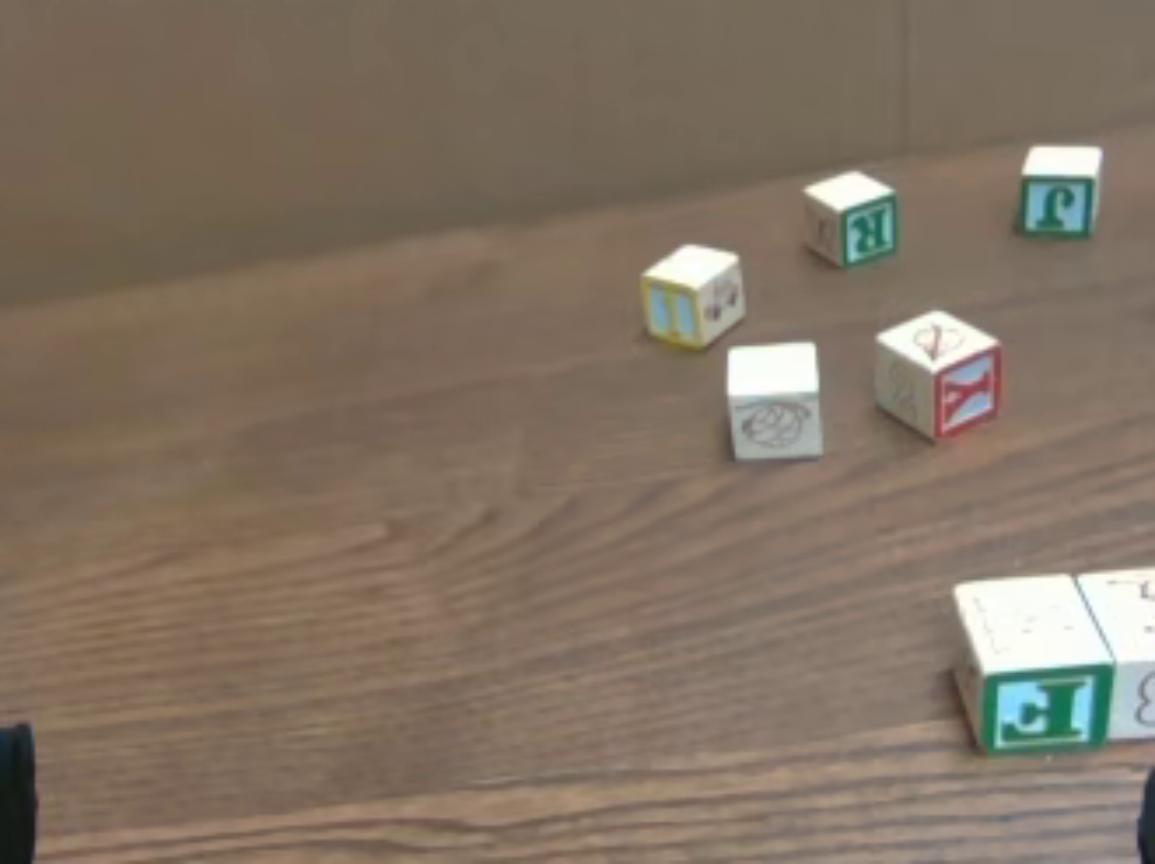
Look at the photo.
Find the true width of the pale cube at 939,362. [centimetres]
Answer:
4.1
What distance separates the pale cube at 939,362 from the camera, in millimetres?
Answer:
378
